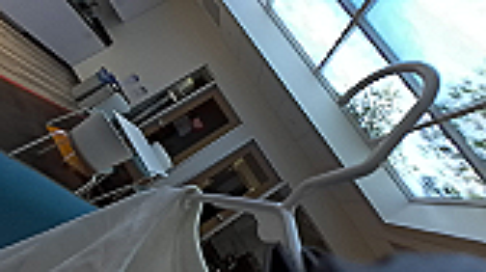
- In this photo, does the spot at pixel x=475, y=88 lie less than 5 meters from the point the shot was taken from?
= yes
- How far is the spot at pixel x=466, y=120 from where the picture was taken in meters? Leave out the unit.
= 2.44
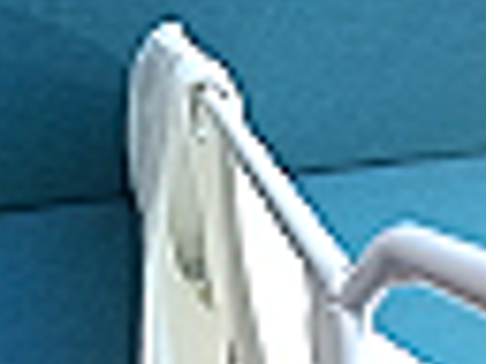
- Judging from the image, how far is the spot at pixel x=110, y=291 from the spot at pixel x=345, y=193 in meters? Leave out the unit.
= 0.28
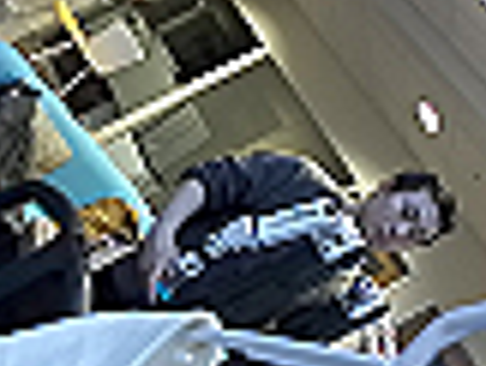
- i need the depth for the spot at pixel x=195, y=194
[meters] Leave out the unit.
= 1.25
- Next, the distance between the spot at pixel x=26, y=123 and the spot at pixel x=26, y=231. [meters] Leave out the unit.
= 0.77
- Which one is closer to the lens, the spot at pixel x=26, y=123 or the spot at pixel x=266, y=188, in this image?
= spot at pixel x=266, y=188
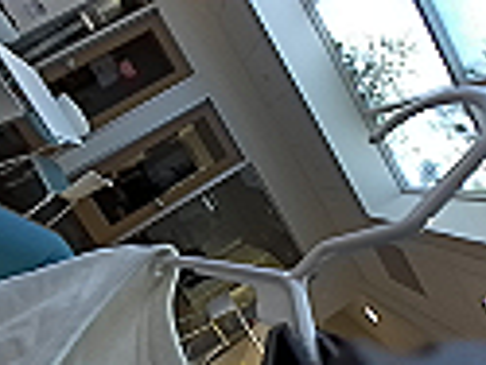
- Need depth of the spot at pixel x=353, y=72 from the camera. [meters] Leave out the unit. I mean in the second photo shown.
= 0.54
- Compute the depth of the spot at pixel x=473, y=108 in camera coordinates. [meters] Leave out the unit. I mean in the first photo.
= 2.29
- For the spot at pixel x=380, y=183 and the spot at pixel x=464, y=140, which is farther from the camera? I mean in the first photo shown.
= spot at pixel x=380, y=183
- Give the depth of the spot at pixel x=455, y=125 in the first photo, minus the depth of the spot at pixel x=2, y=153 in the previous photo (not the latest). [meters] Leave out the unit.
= 0.93
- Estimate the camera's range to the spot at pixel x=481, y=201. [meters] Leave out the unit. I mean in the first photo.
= 2.70
